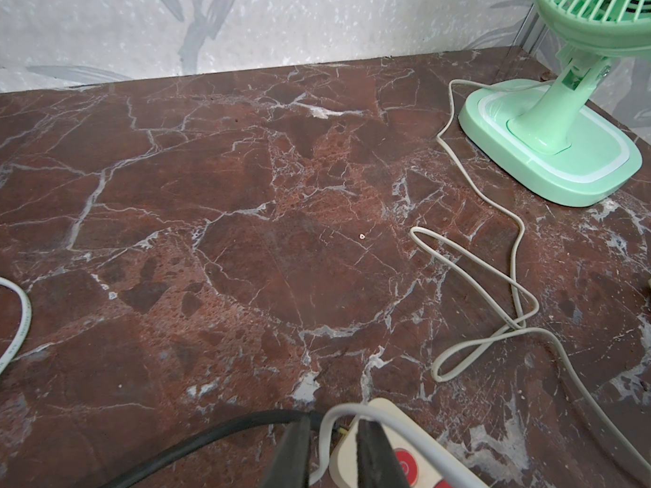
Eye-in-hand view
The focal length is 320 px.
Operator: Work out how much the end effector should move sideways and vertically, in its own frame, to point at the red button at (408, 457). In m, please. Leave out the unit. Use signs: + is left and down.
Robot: (-0.038, 0.069)
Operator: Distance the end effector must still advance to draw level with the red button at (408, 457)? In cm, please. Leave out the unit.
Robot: 3.9
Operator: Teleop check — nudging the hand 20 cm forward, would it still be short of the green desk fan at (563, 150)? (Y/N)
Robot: Y.
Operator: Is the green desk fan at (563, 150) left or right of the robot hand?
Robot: right
